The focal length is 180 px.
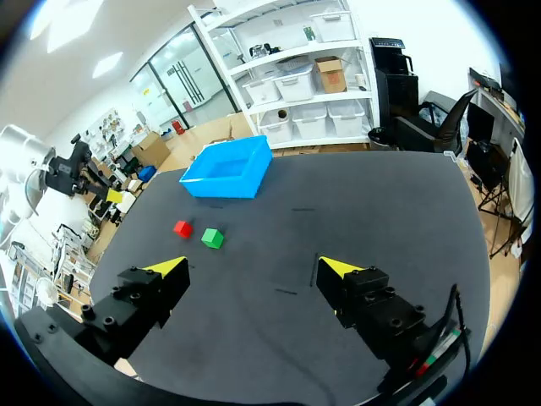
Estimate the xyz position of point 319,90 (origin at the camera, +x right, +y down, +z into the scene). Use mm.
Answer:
(472, -863, 1195)

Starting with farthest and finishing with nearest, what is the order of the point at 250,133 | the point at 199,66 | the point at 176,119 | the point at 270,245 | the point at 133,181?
the point at 176,119 > the point at 199,66 > the point at 133,181 > the point at 250,133 > the point at 270,245

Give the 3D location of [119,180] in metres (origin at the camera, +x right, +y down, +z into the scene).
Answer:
(-2.864, -0.344, 2.807)

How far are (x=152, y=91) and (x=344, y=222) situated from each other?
4858mm

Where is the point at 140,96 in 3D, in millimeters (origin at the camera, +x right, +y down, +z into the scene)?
(-3126, -2636, 3347)

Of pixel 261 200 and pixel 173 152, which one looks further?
pixel 173 152

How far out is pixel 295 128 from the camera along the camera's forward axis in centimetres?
158.5

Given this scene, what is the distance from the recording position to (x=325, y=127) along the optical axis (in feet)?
4.491

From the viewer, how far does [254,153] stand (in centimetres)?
41.0

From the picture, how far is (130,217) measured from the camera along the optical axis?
616mm

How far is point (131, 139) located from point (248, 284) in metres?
4.861

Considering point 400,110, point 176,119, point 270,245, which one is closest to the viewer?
point 270,245

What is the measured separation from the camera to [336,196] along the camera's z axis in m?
0.332

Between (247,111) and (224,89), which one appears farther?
(224,89)

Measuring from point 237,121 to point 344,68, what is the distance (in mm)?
2098

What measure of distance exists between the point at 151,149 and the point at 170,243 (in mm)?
3212

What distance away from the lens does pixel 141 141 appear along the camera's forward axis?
9.351 feet

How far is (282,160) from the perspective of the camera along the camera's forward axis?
474 mm

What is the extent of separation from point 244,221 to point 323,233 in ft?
0.550

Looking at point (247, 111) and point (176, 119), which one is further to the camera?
point (176, 119)

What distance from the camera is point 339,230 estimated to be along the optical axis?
282 millimetres

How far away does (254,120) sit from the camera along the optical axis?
5.419 ft

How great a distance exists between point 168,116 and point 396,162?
479.0 centimetres
